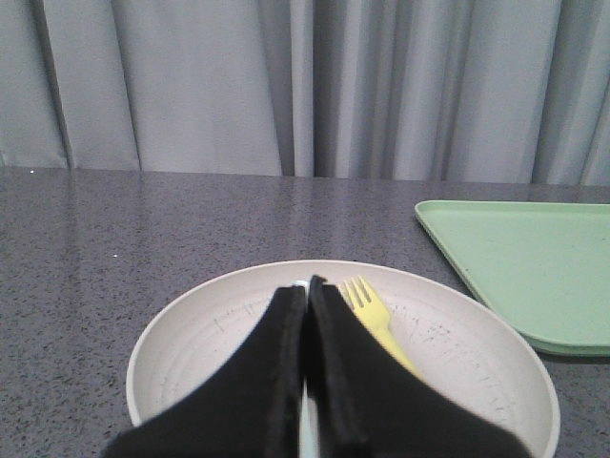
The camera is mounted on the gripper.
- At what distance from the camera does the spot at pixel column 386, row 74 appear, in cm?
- 63.1 cm
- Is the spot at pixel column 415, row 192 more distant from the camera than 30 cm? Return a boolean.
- true
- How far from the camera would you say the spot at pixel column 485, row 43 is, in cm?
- 61.0 cm
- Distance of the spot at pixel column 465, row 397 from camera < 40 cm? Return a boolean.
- true
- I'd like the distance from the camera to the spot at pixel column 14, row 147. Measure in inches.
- 24.7 in
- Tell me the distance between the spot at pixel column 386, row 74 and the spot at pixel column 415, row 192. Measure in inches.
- 6.5 in
